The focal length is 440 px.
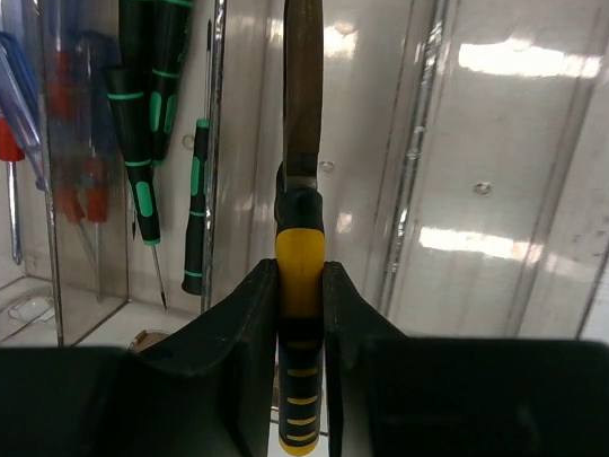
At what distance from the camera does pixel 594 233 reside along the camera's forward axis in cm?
20.9

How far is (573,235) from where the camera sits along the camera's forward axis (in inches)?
8.34

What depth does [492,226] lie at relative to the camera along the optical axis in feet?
0.72

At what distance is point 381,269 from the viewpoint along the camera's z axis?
9.49 inches

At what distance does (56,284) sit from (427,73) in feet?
0.68

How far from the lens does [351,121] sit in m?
0.22

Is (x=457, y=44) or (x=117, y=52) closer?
(x=457, y=44)

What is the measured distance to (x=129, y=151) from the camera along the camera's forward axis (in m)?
0.23

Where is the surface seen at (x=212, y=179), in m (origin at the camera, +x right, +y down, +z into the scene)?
(-0.038, -0.020, 0.183)

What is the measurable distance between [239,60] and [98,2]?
0.255 feet

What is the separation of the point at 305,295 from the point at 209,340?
50 millimetres

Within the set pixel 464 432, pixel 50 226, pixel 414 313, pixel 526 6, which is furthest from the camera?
pixel 414 313

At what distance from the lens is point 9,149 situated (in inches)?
9.76

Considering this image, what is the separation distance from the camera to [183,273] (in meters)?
0.27

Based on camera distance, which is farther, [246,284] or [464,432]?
[246,284]

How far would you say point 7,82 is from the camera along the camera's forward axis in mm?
224

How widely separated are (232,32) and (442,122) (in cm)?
11.1

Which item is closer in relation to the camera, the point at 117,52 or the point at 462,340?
the point at 462,340

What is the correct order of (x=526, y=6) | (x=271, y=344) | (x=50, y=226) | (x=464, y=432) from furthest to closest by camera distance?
(x=50, y=226) > (x=526, y=6) > (x=271, y=344) > (x=464, y=432)

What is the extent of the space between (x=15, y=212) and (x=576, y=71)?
32.3 cm

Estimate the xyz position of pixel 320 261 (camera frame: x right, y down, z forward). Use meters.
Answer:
(0.005, 0.010, 0.130)

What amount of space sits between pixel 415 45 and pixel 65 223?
191 millimetres

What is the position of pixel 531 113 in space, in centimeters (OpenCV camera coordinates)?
(10.5, -5.3, 19.9)
